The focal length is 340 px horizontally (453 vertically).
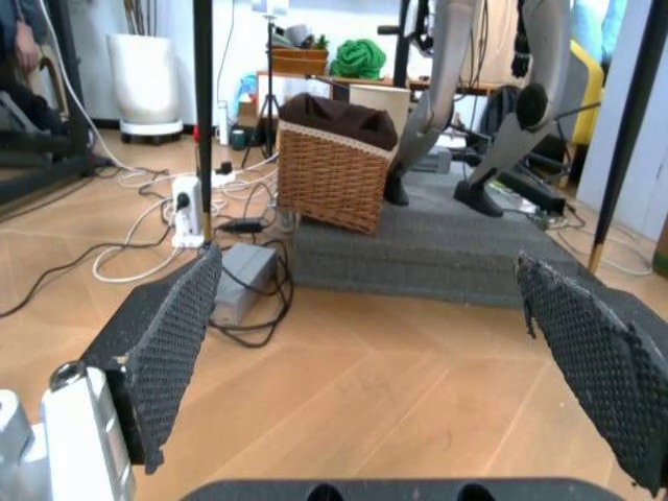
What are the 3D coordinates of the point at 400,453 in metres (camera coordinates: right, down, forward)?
(0.112, 0.247, 0.552)

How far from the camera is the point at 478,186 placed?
1.16 m

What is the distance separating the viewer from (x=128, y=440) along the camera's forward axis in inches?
2.84

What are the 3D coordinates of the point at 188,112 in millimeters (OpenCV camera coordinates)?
(-1073, -791, 2482)

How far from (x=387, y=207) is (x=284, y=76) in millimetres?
1316

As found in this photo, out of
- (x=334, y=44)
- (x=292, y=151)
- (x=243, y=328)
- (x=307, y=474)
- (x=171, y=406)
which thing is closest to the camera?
(x=171, y=406)

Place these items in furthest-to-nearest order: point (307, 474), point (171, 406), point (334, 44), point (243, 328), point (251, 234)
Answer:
point (334, 44), point (251, 234), point (243, 328), point (307, 474), point (171, 406)

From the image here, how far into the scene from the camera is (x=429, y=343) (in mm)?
777

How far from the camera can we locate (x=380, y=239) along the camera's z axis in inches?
35.85

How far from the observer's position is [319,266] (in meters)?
0.91

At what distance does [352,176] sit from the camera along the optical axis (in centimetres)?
89.2

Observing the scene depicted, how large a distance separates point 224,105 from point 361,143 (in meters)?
1.70

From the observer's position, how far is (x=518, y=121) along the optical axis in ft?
3.23

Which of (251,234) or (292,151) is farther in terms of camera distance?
(251,234)

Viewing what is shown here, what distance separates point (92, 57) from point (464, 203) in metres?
2.67

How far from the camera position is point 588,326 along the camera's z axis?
0.09m

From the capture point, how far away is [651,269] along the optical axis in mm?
1164

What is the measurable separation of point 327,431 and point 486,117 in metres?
2.03

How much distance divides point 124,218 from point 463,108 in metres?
2.00

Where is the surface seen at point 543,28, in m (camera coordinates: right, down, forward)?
(0.577, -0.463, 0.911)

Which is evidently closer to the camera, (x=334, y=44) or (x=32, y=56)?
(x=32, y=56)

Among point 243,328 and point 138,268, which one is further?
point 138,268

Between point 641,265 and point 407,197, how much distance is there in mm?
852
